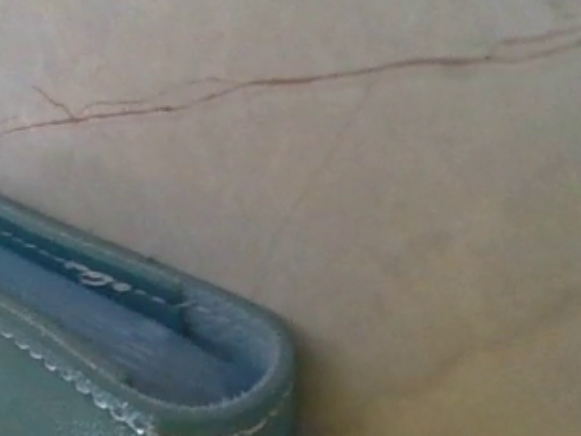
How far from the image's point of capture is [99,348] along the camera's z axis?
80 mm

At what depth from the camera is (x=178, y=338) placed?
8.4 centimetres

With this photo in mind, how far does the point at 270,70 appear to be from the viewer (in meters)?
0.07

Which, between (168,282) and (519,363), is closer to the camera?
(519,363)

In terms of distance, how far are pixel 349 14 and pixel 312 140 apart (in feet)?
0.04

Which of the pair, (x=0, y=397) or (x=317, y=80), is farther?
(x=0, y=397)

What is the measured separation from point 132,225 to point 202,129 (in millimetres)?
20

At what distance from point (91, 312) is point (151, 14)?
3.5cm

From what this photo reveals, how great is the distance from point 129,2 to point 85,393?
0.04 meters

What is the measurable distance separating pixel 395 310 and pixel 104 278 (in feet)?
0.13

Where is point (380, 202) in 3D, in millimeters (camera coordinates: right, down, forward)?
(8, -1, 68)

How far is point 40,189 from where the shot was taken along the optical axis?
0.10 meters

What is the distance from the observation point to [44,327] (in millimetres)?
81

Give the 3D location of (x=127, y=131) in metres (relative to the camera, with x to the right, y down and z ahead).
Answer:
(-0.019, -0.010, 0.085)

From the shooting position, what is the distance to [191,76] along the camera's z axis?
76 millimetres

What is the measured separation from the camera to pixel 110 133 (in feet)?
0.29

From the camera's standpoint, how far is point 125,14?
0.255 ft

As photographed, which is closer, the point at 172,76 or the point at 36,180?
the point at 172,76

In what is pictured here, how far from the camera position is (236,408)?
2.74 inches

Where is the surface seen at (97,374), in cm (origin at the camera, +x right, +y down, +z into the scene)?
(-2.0, 1.6, 7.4)
